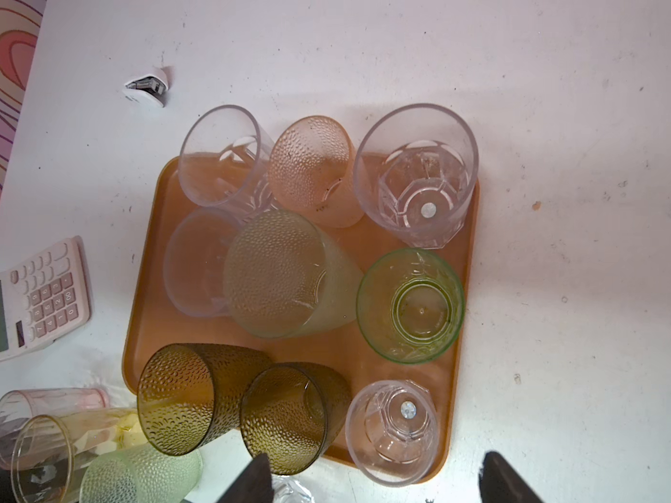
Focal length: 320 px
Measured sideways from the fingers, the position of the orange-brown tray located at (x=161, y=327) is 24.3 centimetres left.
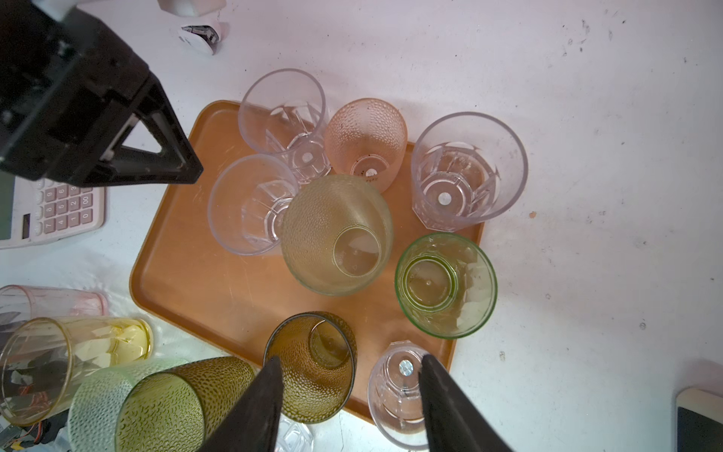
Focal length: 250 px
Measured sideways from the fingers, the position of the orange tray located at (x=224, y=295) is 14.0 centimetres left.
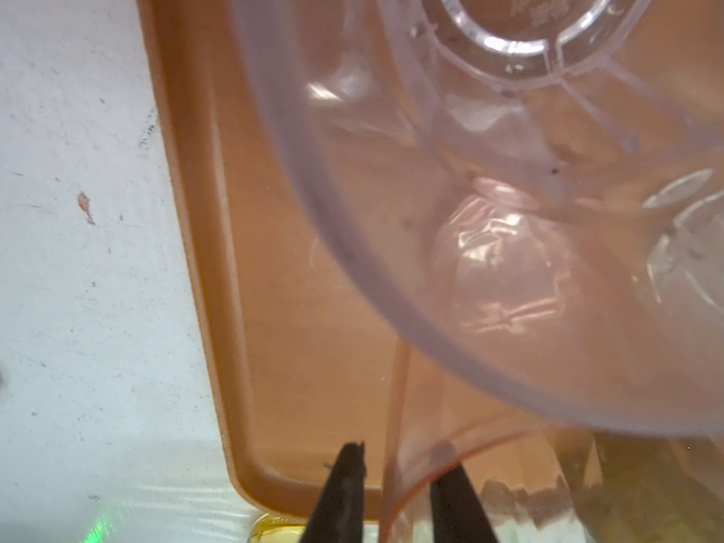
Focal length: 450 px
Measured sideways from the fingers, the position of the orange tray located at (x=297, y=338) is 3.5 centimetres left.
